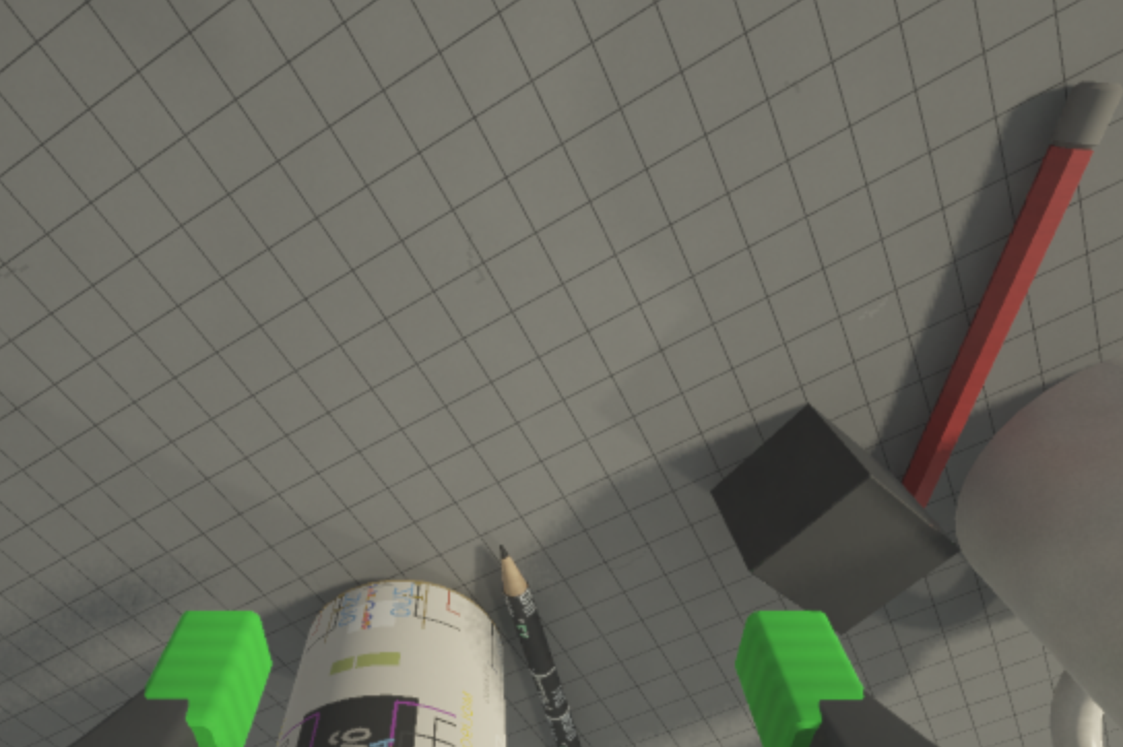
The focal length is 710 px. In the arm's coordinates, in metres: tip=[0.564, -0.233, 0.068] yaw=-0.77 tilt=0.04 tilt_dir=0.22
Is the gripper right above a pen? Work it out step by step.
Pen: at (543, 673)
Going straight down, the gripper lands at: (494, 388)
Error right in the picture ≈ 0.013 m
Error up in the picture ≈ -0.084 m
Picture right, in the arm's axes = (cos(yaw), sin(yaw)) = (cos(-0.77), sin(-0.77)) = (0.718, -0.696)
Picture up, in the arm's axes = (-sin(yaw), cos(yaw)) = (0.696, 0.718)
Move = error right × picture right + error up × picture up = 0.013 × (0.718, -0.696) + (-0.084) × (0.696, 0.718) = (-0.049, -0.069) m
New position = tip + move = (0.564, -0.233) + (-0.049, -0.069) = (0.515, -0.302) m
Distance to move = √((-0.049)² + (-0.069)²) = 0.085 m
Lined up (within 0.02 m)? 0.085 ≥ 0.02, so no
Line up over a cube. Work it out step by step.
Cube: at (828, 523)
Going straight down, the gripper lands at: (494, 388)
Error right in the picture ≈ 0.066 m
Error up in the picture ≈ -0.016 m
Picture right, in the arm's axes = (cos(yaw), sin(yaw)) = (cos(-0.77), sin(-0.77)) = (0.718, -0.696)
Picture up, in the arm's axes = (-sin(yaw), cos(yaw)) = (0.696, 0.718)
Move = error right × picture right + error up × picture up = 0.066 × (0.718, -0.696) + (-0.016) × (0.696, 0.718) = (0.036, -0.057) m
New position = tip + move = (0.564, -0.233) + (0.036, -0.057) = (0.600, -0.290) m
Distance to move = √(0.036² + (-0.057)²) = 0.067 m
Lined up already (within 0.02 m)? 0.067 ≥ 0.02, so no
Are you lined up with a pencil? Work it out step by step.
Pencil: at (1012, 277)
Going straight down, the gripper lands at: (494, 388)
Error right in the picture ≈ 0.102 m
Error up in the picture ≈ 0.026 m
Picture right, in the arm's axes = (cos(yaw), sin(yaw)) = (cos(-0.77), sin(-0.77)) = (0.718, -0.696)
Picture up, in the arm's axes = (-sin(yaw), cos(yaw)) = (0.696, 0.718)
Move = error right × picture right + error up × picture up = 0.102 × (0.718, -0.696) + 0.026 × (0.696, 0.718) = (0.091, -0.052) m
New position = tip + move = (0.564, -0.233) + (0.091, -0.052) = (0.655, -0.285) m
Distance to move = √(0.091² + (-0.052)²) = 0.105 m
Lined up (within 0.02 m)? 0.105 ≥ 0.02, so no
